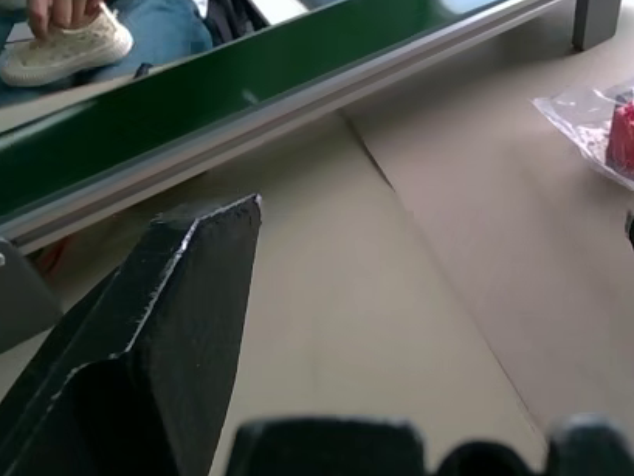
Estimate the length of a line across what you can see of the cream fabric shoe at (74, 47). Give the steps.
Physical span ≈ 15.6 cm
Endpoints: (3, 78), (124, 26)
Apparent span = √((124 − 3)² + (78 − 26)²) = 132 px
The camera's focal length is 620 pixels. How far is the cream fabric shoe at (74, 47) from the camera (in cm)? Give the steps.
Distance = focal length × physical span / apparent span = 620 × 15.6 / 132 = 73.3 cm
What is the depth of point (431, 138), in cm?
42.1
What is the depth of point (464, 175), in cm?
38.8
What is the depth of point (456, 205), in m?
0.368
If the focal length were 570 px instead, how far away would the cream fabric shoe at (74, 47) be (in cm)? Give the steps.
Distance = focal length × physical span / apparent span = 570 × 15.6 / 132 = 67.4 cm
